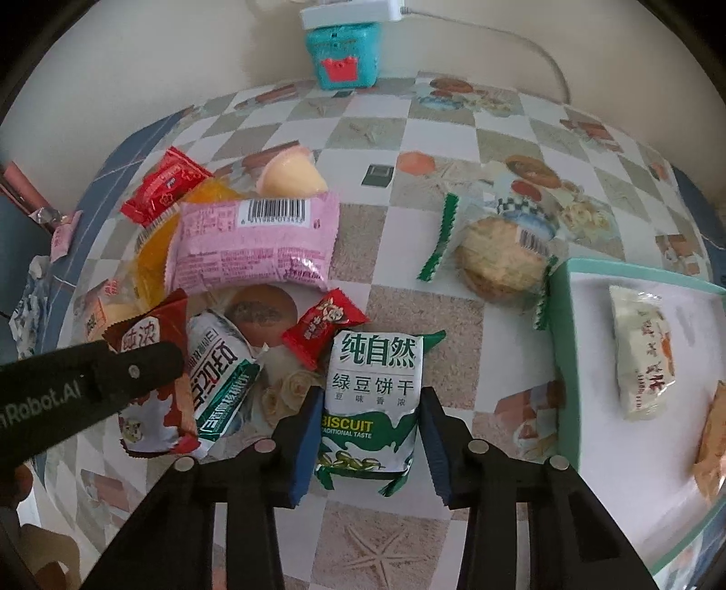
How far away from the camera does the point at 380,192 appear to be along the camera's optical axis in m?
0.182

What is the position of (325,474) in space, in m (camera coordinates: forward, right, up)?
(0.111, -0.019, -0.070)

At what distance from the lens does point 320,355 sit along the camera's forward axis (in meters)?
0.142

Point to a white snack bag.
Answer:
(640, 354)

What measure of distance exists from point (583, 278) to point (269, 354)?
195 mm

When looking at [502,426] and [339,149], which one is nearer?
[502,426]

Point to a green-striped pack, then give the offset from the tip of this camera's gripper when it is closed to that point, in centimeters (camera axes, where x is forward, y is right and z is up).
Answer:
[218,377], offset (-0.7, -7.5, 0.8)

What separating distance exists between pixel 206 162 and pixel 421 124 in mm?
225

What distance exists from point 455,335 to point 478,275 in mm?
34

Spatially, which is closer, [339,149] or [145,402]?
[145,402]

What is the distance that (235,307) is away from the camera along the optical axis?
0.163 m

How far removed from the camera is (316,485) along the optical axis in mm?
125

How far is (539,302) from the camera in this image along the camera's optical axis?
0.132 m

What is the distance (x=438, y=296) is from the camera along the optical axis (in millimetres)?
152

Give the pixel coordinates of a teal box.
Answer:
[345,50]

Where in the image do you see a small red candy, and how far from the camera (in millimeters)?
[325,327], 139 millimeters

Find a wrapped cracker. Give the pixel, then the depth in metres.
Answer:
[499, 259], 0.133 metres

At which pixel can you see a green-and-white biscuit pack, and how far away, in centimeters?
[372, 363], 11.5 centimeters

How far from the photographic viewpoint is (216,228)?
12.5cm

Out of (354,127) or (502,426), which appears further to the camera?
(354,127)

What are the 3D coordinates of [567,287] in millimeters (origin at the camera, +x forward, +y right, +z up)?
(116, 102, 16)

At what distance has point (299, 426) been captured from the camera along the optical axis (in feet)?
0.289

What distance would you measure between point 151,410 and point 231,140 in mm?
286
